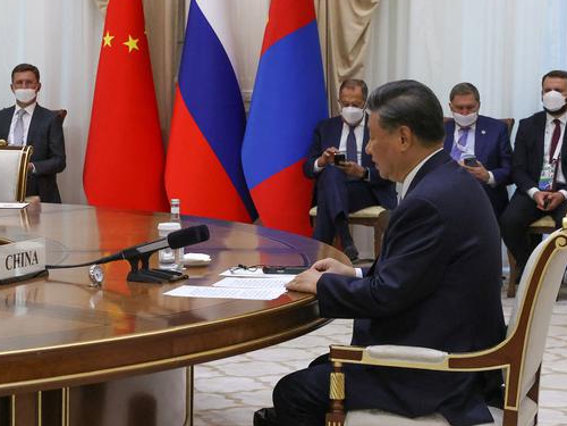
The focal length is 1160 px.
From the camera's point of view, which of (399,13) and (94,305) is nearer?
(94,305)

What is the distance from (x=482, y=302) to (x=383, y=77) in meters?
5.61

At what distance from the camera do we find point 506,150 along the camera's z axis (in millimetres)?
7384

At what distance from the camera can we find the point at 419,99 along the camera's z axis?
2782 mm

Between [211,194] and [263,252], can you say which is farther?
[211,194]

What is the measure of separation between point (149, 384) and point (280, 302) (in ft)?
1.56

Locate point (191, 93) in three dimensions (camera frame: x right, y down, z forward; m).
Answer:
(-0.60, -0.78, 7.59)

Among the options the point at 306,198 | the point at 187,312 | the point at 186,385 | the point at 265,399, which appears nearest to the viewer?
the point at 187,312

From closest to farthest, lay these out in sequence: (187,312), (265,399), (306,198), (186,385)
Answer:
(187,312), (186,385), (265,399), (306,198)

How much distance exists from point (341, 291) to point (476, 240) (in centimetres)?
33

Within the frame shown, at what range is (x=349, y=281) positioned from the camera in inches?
109

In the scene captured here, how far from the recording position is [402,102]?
2.79m

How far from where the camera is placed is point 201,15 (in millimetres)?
7600

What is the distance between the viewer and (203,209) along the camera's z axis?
24.9 feet

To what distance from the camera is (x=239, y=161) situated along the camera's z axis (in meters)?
7.74

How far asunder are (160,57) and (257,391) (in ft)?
12.9

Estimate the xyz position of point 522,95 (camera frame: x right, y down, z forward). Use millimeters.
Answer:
(1617, -793, 8073)

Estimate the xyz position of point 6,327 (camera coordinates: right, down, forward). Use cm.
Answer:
(-56, 23, 233)

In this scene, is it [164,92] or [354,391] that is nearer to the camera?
[354,391]

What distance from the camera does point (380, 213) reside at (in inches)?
285

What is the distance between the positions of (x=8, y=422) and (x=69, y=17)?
637 cm

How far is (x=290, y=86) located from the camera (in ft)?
24.6

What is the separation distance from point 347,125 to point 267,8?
103cm
